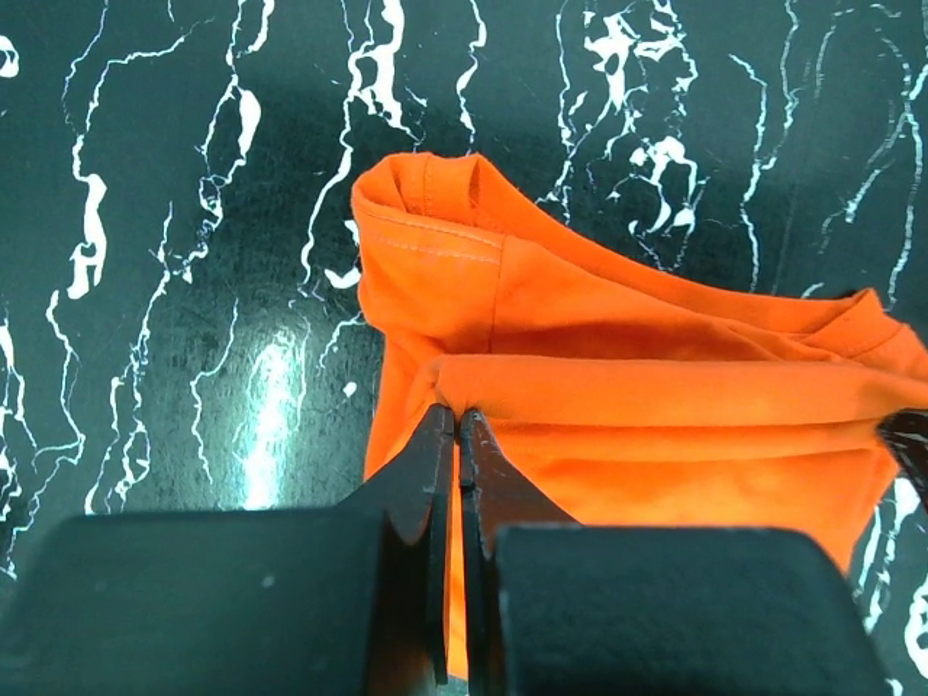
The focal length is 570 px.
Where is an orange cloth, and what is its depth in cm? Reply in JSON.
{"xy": [653, 398], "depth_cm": 17.4}
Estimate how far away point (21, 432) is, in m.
0.240
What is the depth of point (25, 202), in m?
0.234
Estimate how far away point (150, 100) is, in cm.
23.4
